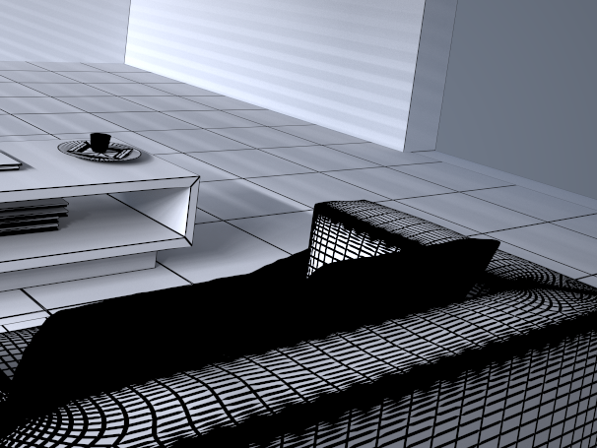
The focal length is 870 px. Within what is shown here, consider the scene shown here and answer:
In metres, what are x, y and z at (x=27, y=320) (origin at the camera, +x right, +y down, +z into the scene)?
(-0.87, 0.31, 2.83)

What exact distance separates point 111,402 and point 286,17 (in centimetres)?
608

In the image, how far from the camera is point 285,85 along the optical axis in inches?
283

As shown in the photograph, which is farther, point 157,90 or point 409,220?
point 157,90

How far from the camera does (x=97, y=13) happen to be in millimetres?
8588

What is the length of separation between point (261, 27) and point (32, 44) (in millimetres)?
2471

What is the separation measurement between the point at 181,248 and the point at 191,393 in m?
2.34

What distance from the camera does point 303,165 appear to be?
548 centimetres

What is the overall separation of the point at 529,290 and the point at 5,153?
2.06m

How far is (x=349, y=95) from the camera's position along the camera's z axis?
6.66 metres

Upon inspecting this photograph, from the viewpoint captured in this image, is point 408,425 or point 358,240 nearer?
point 408,425

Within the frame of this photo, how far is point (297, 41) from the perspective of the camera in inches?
276

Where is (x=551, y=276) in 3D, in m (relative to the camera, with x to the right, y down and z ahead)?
(0.61, 0.12, 2.20)

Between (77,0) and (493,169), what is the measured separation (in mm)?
4595

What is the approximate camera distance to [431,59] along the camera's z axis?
6242mm

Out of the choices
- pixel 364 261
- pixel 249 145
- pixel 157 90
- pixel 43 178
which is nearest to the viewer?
pixel 364 261

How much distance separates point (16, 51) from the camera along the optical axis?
8.14 metres

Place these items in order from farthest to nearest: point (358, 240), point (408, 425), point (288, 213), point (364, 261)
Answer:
point (288, 213)
point (358, 240)
point (364, 261)
point (408, 425)

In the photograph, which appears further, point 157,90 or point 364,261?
point 157,90

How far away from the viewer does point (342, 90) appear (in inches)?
264

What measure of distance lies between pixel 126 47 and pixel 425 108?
153 inches

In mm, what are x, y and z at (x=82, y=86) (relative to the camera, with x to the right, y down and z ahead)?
(-1853, -1166, 7280)

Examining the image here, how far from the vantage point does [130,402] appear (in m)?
1.34
